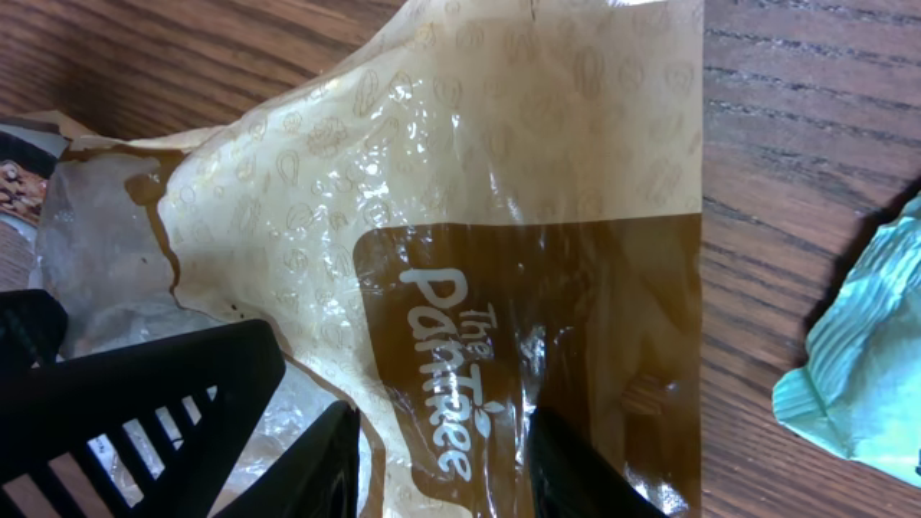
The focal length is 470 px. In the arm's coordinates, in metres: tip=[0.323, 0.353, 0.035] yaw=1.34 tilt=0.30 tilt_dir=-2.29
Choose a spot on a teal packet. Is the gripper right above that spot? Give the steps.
Teal packet: at (864, 360)
Going straight down, the gripper lands at: (478, 376)
Offset right in the picture ≈ 0.079 m
Offset up in the picture ≈ 0.013 m
Picture right, in the arm's axes = (cos(yaw), sin(yaw)) = (cos(1.34), sin(1.34)) = (0.229, 0.973)
Picture up, in the arm's axes = (-sin(yaw), cos(yaw)) = (-0.973, 0.229)
Move = offset right * picture right + offset up * picture up = 0.079 * (0.229, 0.973) + 0.013 * (-0.973, 0.229) = (0.005, 0.080) m
Goal = tip + move = (0.323, 0.353) + (0.005, 0.080) = (0.328, 0.433) m
Length of the move = sqrt(0.005^2 + 0.080^2) = 0.080 m
Lined up (within 0.02 m)? 0.080 >= 0.02, so no
